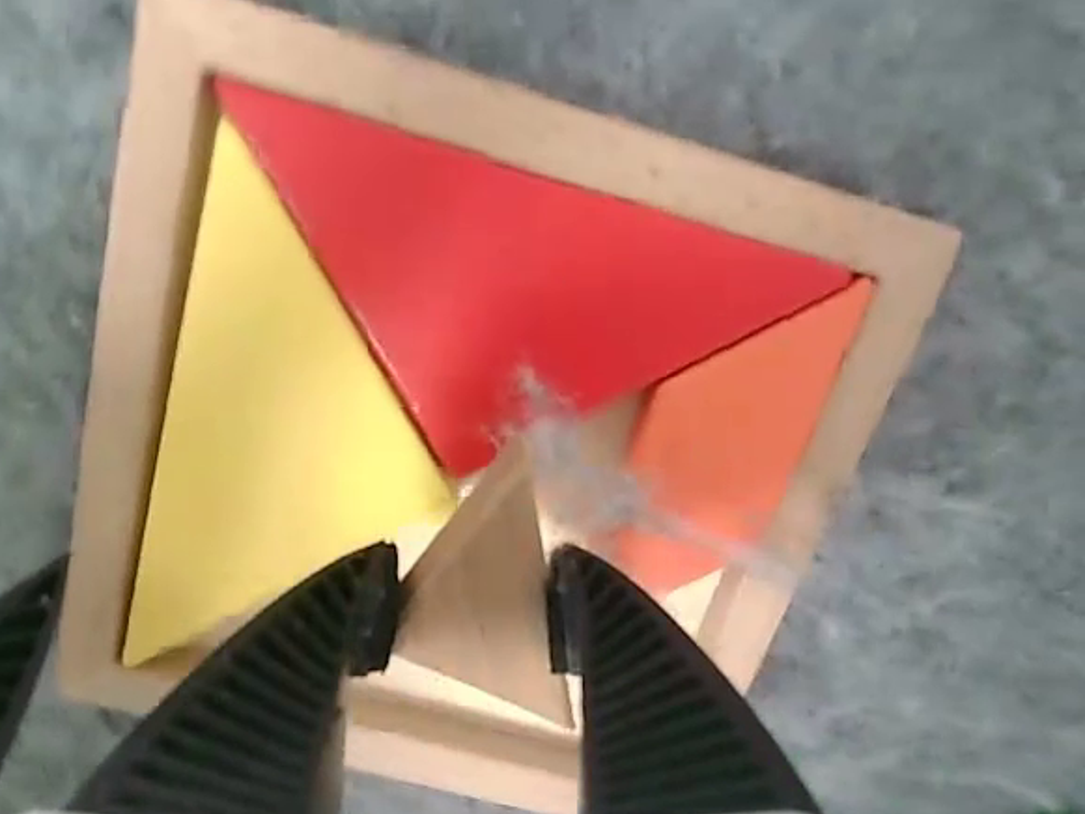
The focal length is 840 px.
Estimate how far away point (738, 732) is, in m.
0.092
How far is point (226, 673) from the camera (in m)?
0.096
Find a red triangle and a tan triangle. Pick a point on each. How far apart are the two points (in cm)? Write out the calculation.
Red triangle: pixel (480, 269), depth ≈ 12.9 cm
Tan triangle: pixel (473, 628), depth ≈ 12.0 cm
Difference across the image ≈ 5.3 cm
Depth difference = 12.9 − 12.0 = 0.9 cm
Distance = √(difference across the image² + depth difference²) = √(5.3² + 0.9²) = 5.4 cm
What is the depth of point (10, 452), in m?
0.153
